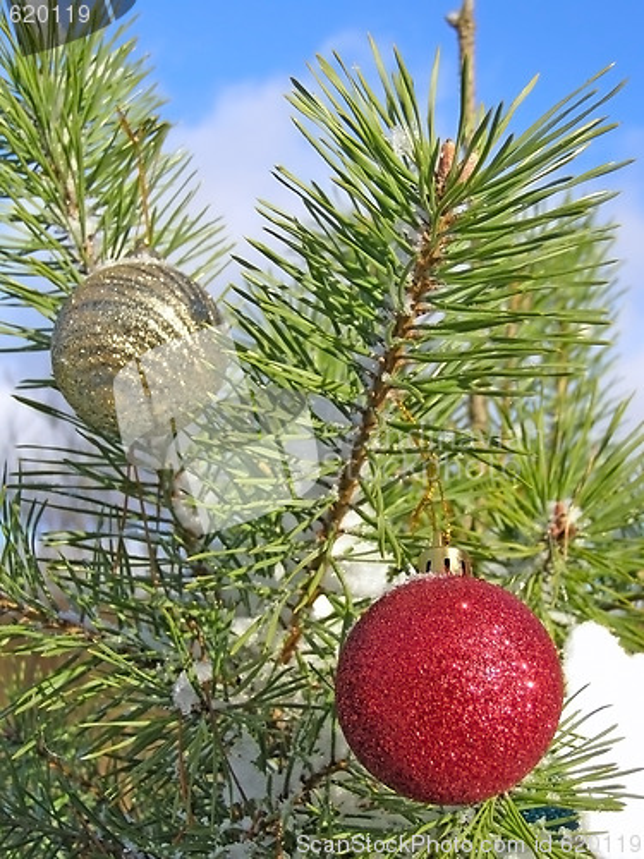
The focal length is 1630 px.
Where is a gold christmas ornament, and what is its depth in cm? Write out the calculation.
Pixel: (136, 347)
Edge pixels: (121, 435), (155, 258)
Apparent size = √((155 - 121)² + (435 - 258)²) = 180 px
Real size ≈ 5.8 cm
Distance from the camera = focal length × real size / apparent size = 1630 × 5.8 / 180 = 52.5 cm
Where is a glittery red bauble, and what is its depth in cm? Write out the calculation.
Pixel: (449, 689)
Edge pixels: (423, 576), (474, 801)
Apparent size = √((474 - 423)² + (801 - 576)²) = 231 px
Real size ≈ 6.2 cm
Distance from the camera = focal length × real size / apparent size = 1630 × 6.2 / 231 = 43.7 cm
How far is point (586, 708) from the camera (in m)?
0.537
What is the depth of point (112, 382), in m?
0.525
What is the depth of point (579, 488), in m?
0.607
